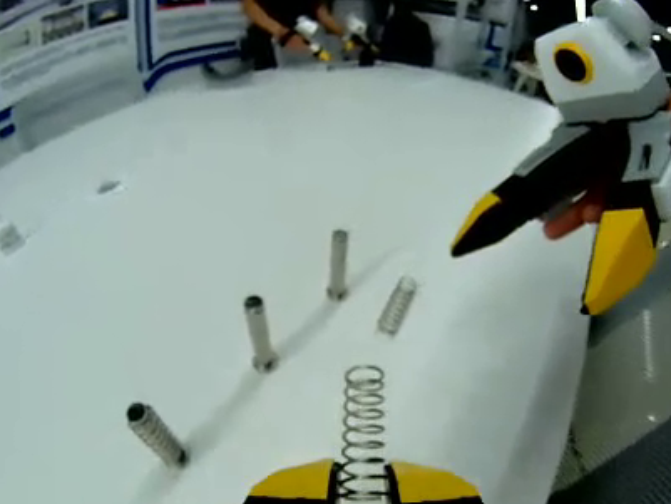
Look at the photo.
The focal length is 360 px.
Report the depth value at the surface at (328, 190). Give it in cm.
42.3 cm
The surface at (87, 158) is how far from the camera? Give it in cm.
55.4 cm
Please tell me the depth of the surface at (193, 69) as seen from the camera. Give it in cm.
208.7 cm
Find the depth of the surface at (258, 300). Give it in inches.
7.6 in
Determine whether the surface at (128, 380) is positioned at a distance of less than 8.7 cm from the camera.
no
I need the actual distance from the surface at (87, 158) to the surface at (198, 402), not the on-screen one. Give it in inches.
23.8 in
